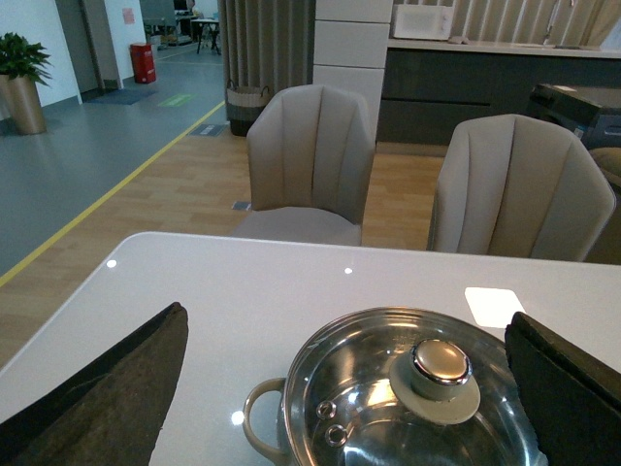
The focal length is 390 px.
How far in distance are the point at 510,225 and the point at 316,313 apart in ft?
2.753

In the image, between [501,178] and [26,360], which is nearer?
[26,360]

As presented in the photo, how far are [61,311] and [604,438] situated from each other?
0.708m

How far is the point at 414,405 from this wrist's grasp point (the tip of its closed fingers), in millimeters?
220

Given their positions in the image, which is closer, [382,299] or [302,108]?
[382,299]

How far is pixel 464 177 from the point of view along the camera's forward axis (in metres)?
1.112

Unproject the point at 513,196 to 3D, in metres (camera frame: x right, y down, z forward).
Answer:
(0.610, -0.126, 1.152)

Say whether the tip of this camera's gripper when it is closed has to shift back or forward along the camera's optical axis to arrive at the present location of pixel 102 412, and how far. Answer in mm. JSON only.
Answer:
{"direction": "back", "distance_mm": 36}

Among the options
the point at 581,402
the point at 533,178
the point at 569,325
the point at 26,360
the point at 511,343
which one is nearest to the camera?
the point at 581,402

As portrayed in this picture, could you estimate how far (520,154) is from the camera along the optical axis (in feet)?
3.670

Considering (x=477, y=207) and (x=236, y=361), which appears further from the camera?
(x=477, y=207)

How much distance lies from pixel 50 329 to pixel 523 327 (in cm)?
66.6

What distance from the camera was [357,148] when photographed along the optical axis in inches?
52.65

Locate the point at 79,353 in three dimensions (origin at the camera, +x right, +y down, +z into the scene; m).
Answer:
(-0.324, 0.161, 0.539)

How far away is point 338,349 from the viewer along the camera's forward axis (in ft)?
1.236

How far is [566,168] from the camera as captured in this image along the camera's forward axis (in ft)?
3.549

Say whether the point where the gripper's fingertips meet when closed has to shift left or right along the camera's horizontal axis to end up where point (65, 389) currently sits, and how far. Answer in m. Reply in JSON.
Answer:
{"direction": "left", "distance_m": 0.052}

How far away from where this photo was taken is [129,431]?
75mm

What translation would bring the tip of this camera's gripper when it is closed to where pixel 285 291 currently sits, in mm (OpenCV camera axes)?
(-50, 70, 568)

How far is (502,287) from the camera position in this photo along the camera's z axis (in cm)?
69.3

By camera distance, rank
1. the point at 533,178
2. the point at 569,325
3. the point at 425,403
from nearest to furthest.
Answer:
the point at 425,403
the point at 569,325
the point at 533,178

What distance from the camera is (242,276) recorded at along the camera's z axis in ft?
2.315

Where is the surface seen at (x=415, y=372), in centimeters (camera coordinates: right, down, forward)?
(7.9, 9.9, 28.7)

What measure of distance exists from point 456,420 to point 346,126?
1190 mm

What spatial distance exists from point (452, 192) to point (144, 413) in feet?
3.692

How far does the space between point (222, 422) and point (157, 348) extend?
0.421 m

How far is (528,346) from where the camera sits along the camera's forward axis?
9.1 cm
